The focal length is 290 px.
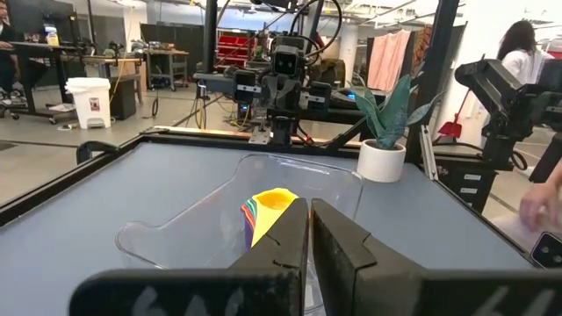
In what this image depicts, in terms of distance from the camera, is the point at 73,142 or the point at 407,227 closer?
the point at 407,227

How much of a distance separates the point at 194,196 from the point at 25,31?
16.238 feet

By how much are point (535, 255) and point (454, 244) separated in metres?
0.099

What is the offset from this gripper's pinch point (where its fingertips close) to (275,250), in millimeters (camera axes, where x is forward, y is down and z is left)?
(-44, 2, 12)

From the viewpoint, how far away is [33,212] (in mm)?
427

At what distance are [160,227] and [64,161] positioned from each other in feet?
10.058

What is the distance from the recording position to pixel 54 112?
4007 millimetres

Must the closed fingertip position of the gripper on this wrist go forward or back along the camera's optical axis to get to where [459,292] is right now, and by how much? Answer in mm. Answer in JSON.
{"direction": "back", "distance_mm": 74}

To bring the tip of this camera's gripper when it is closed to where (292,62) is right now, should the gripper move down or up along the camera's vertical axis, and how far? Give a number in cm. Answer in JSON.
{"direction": "up", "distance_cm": 20.9}

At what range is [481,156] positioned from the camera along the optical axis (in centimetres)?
84.0

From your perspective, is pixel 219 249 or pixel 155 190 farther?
pixel 155 190

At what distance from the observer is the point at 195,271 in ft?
0.117

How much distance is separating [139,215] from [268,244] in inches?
17.41

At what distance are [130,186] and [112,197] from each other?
4.4cm

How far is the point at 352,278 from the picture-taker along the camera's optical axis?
6.0 centimetres

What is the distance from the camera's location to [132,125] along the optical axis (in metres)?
4.115

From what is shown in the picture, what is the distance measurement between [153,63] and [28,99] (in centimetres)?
183.0

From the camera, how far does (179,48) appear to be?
4.766 m

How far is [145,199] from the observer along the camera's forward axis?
1.616 ft

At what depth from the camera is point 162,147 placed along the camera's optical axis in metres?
0.758

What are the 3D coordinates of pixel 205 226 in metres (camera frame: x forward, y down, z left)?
(0.430, 0.098, 0.117)

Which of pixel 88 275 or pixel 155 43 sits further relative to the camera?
pixel 155 43

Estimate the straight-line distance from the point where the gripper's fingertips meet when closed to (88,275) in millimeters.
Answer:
336

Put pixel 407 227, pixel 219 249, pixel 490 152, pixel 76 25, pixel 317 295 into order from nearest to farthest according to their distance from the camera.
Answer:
pixel 317 295, pixel 219 249, pixel 407 227, pixel 490 152, pixel 76 25

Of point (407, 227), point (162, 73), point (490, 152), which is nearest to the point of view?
point (407, 227)

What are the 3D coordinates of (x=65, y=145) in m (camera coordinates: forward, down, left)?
(3.170, -0.179, 2.457)

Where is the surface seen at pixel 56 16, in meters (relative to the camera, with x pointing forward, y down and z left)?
(3.958, -2.039, 3.190)
